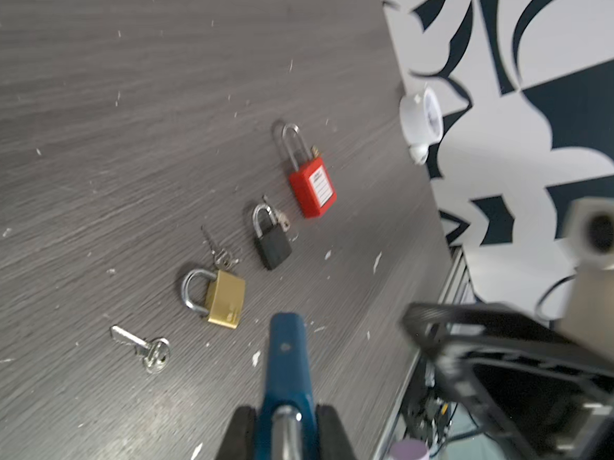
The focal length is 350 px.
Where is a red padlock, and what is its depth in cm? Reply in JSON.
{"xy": [309, 181], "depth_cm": 33.5}
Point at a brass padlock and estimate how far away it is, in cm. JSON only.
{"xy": [226, 287], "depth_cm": 25.6}
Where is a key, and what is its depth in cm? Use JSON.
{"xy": [152, 351], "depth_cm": 21.8}
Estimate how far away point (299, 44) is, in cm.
38.6
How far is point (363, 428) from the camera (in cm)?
38.6
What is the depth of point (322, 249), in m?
0.37
